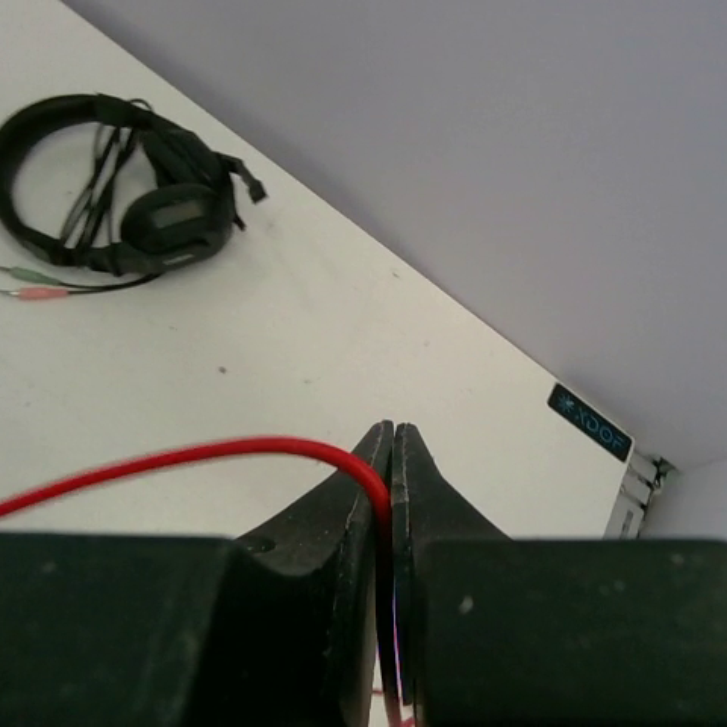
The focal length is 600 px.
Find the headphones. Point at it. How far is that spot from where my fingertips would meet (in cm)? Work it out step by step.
Where the fingertips would meet: at (393, 438), depth ≈ 14.9 cm
Headphones: at (177, 226), depth ≈ 47.0 cm
Ahead = object depth - fingertip depth = 47.0 - 14.9 = 32.1 cm
Right of the fingertips ≈ -18.5 cm
Down from the fingertips ≈ -13.3 cm
Straight-line distance = √(ahead² + right² + down²) = √(32.1² + (-18.5)² + (-13.3)²) = 39.4 cm
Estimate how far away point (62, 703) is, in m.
0.03
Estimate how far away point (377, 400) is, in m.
0.55
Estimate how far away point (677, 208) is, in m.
0.45
